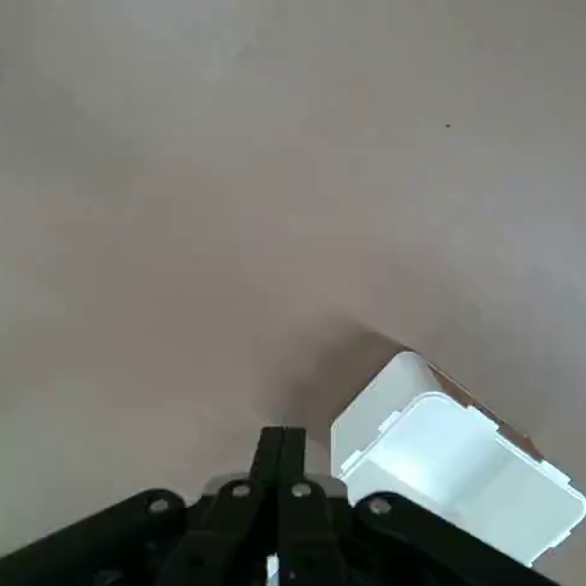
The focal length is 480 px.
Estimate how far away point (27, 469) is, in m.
0.542
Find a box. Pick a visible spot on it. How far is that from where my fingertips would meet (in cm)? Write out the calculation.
Where the fingertips would meet: at (285, 453), depth: about 15.6 cm
Box: at (455, 462), depth: about 54.1 cm
Ahead = object depth - fingertip depth = 54.1 - 15.6 = 38.5 cm
Right of the fingertips: about 17.5 cm
Down from the fingertips: about 13.6 cm
Distance = sqrt(ahead^2 + right^2 + down^2) = sqrt(38.5^2 + 17.5^2 + 13.6^2) = 44.4 cm
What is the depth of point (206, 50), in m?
0.404
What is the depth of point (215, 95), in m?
0.416
